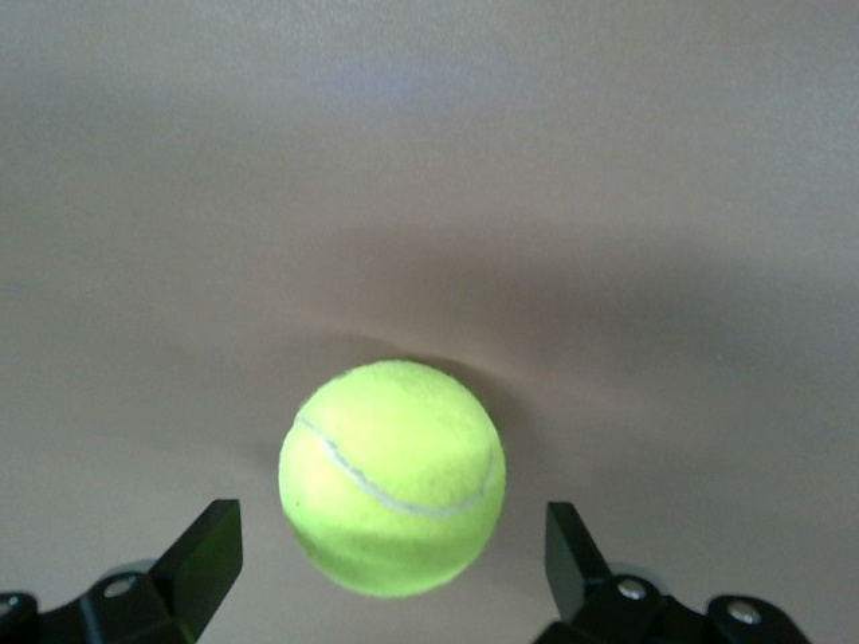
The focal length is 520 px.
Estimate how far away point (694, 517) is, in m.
0.188
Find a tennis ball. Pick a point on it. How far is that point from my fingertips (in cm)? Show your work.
Where the fingertips would meet: pixel (398, 513), depth ~ 16.4 cm
Tennis ball: pixel (392, 476), depth ~ 13.4 cm
Forward = object depth - fingertip depth = 13.4 - 16.4 = -3.0 cm
Right of the fingertips ~ 0.0 cm
Down from the fingertips ~ -2.0 cm
Distance = sqrt(forward**2 + right**2 + down**2) = sqrt((-3.0)**2 + 0.0**2 + (-2.0)**2) = 3.6 cm
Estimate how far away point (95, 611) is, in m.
0.099
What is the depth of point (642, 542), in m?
0.194
